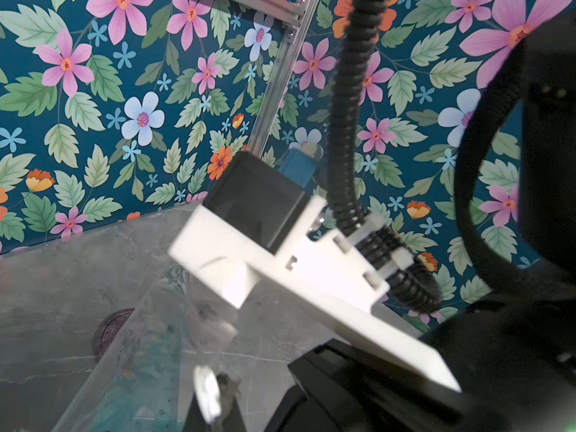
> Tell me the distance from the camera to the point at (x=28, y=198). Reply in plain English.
Roughly 37.0 centimeters.
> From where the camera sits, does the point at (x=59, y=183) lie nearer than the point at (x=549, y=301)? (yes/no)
No
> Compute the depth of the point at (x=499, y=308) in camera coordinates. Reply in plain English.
Approximately 12.0 centimeters.
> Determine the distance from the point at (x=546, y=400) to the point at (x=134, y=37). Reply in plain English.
Around 51.3 centimeters, point to point.
